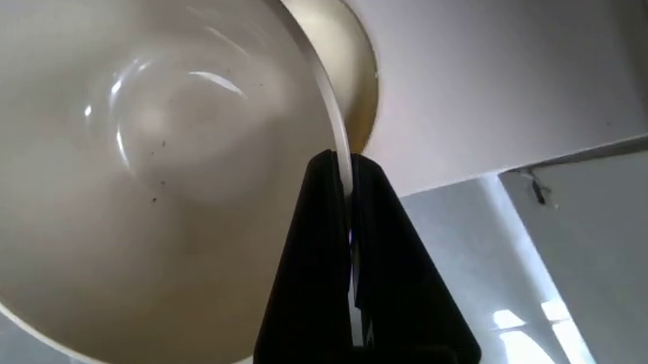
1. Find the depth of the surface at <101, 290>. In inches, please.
7.1in.
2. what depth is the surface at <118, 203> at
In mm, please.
199mm.
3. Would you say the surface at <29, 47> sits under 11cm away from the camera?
No.
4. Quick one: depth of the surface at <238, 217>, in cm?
19.7cm.
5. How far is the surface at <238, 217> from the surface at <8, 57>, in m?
0.122m.
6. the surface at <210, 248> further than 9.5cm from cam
Yes.
